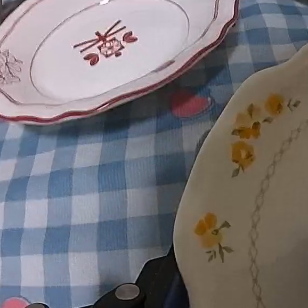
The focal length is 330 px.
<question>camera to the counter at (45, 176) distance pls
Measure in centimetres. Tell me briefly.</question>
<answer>In camera coordinates, the counter at (45, 176) has a depth of 17.0 centimetres.</answer>
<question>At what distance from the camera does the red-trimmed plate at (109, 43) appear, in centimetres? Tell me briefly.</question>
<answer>The camera is separated from the red-trimmed plate at (109, 43) by 21.4 centimetres.</answer>
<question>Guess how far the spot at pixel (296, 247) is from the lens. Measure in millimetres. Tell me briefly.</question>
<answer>From the viewpoint of this photo, the spot at pixel (296, 247) is 109 millimetres away.</answer>
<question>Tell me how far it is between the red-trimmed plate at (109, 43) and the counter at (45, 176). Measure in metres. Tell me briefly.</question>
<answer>As the crow flies, the red-trimmed plate at (109, 43) to the counter at (45, 176) is 0.099 metres.</answer>
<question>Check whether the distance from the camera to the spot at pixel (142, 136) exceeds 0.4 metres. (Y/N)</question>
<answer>N</answer>
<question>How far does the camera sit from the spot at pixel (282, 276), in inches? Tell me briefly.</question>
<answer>The camera sees the spot at pixel (282, 276) at a depth of 4.1 inches.</answer>
